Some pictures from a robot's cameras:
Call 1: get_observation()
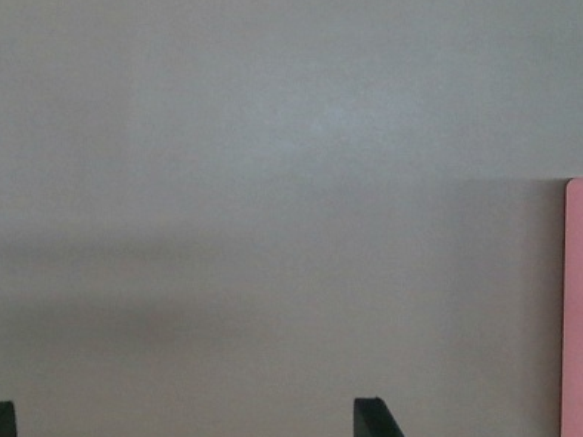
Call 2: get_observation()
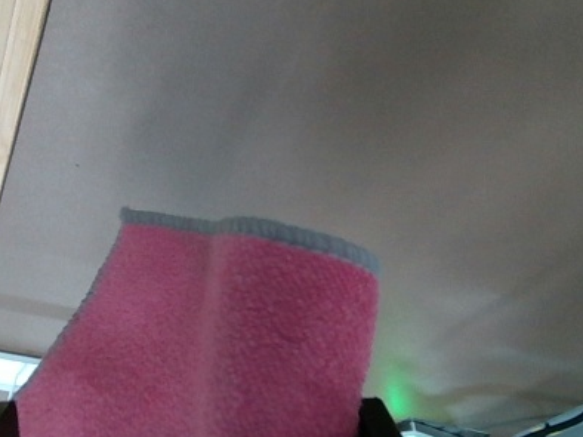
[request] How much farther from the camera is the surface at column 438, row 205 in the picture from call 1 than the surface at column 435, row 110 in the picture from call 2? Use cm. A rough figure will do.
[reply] 17 cm
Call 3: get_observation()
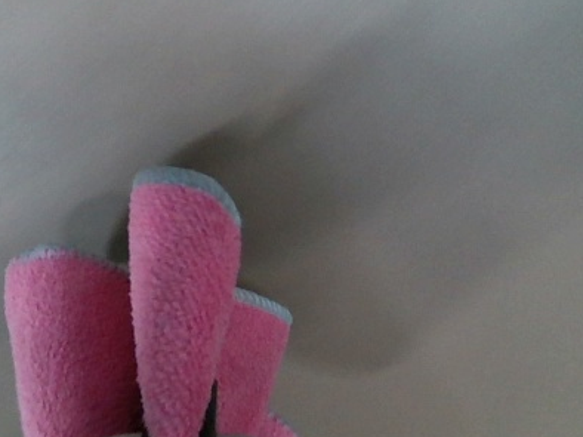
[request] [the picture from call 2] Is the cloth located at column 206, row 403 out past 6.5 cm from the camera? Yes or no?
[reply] yes
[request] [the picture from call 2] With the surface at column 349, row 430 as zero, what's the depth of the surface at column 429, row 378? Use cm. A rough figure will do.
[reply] roughly 71 cm
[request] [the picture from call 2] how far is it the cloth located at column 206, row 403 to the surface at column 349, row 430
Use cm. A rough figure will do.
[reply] roughly 4 cm
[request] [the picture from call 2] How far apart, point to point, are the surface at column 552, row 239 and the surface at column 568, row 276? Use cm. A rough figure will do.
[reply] roughly 8 cm
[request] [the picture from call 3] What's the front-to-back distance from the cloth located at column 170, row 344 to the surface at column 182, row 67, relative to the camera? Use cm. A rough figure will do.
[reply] roughly 9 cm
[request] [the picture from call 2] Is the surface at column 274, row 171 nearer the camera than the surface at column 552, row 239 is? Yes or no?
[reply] yes
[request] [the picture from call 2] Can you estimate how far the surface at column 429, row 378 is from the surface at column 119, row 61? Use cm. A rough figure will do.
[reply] roughly 65 cm
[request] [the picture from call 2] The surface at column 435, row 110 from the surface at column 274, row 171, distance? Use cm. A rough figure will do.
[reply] roughly 14 cm
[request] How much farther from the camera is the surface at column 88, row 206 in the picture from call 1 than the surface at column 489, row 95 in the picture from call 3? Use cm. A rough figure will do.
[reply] 37 cm
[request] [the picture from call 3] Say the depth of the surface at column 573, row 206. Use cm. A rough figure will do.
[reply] roughly 25 cm
